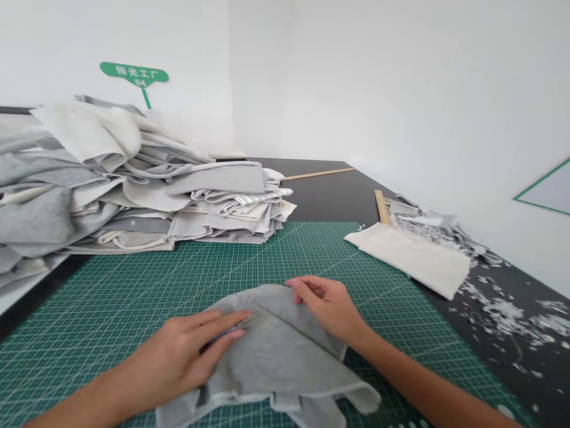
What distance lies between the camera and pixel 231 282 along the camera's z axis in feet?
1.052

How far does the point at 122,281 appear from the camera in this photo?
0.301 metres

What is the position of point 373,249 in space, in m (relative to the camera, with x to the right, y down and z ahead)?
(0.196, 0.106, 0.422)

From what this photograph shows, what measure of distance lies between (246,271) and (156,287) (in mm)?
154

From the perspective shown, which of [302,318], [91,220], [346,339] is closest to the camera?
[346,339]

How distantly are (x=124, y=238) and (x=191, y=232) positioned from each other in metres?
0.126

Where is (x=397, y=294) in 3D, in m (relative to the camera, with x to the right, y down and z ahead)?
(0.203, 0.192, 0.344)

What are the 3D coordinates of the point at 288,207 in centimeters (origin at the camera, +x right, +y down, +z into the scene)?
(0.9, -2.2, 46.7)

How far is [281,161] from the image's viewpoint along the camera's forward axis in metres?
1.073

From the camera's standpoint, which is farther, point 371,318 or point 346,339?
point 371,318

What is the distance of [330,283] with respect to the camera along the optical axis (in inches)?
10.44

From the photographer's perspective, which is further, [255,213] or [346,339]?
[255,213]

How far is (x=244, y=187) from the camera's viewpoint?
345 millimetres

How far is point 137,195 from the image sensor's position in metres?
0.325

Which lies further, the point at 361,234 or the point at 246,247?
the point at 361,234

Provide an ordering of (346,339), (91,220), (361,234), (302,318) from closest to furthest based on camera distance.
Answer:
(346,339), (302,318), (91,220), (361,234)

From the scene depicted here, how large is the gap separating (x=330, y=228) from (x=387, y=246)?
0.449ft

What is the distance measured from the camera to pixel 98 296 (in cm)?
27.5

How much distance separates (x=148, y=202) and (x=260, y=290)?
0.293 metres

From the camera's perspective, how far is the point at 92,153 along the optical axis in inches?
10.25

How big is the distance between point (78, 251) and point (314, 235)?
496 mm

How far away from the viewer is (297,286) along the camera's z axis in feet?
0.894

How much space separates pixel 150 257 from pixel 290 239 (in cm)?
29.7
